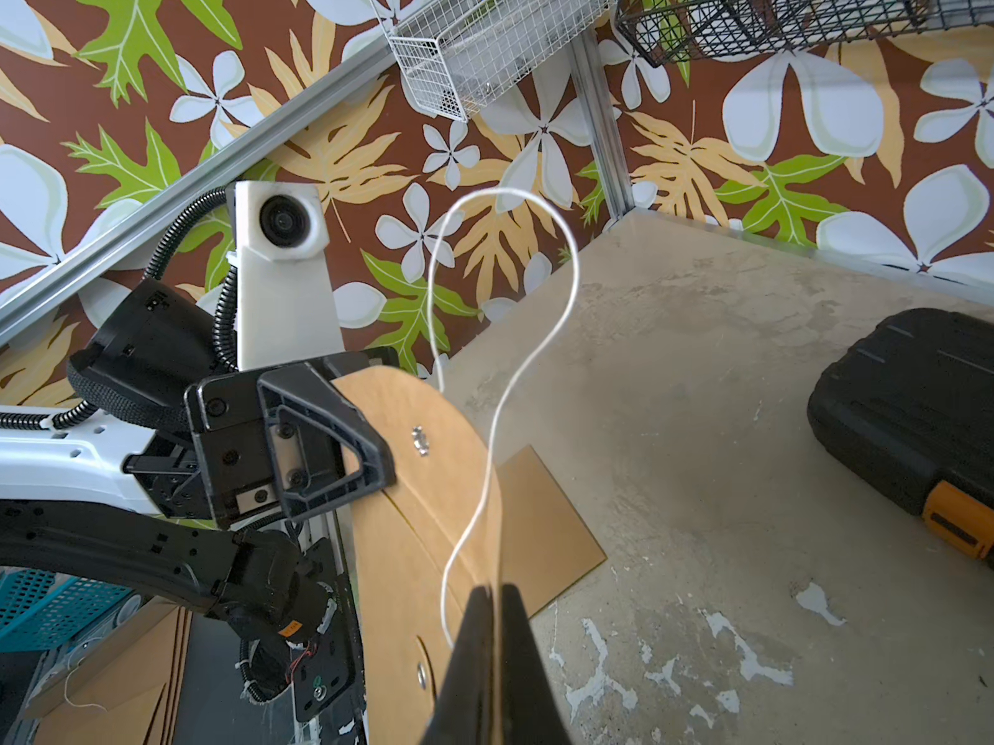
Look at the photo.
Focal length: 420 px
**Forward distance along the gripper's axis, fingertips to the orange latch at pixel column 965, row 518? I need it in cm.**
15.3 cm.

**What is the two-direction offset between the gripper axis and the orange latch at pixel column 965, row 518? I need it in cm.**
Right 32.2 cm / down 12.3 cm.

